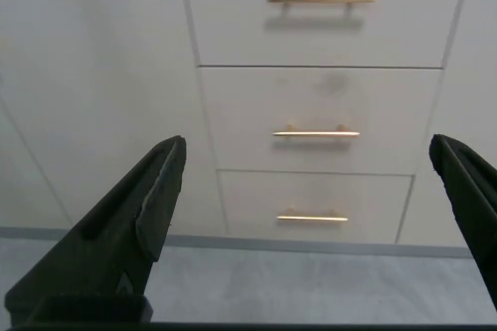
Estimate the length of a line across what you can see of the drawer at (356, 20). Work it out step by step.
True size: about 39.8 cm
Edge pixels: (193, 20), (451, 20)
Size in the image = 451 - 193 = 258 px
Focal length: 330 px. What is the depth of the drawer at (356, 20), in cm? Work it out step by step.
Distance = focal length * true size / size in the image = 330 * 39.8 / 258 = 50.9 cm
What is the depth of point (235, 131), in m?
0.64
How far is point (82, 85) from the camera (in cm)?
59.4
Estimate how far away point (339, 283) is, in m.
0.79
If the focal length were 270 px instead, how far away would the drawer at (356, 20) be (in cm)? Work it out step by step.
Distance = focal length * true size / size in the image = 270 * 39.8 / 258 = 41.7 cm
